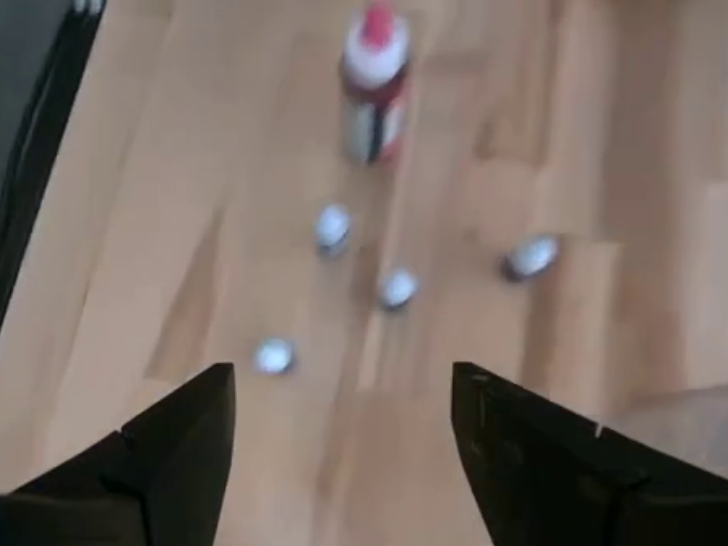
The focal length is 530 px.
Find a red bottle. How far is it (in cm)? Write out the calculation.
Location: (375, 59)
Endpoints: (343, 80), (404, 83)
Apparent size = √((404 - 343)² + (83 - 80)²) = 61 px
Actual size ≈ 3.0 cm
Distance = focal length · actual size / apparent size = 530 · 3.0 / 61 = 26.1 cm
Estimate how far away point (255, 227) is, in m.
0.327
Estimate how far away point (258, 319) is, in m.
0.315
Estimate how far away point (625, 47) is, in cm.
32.8
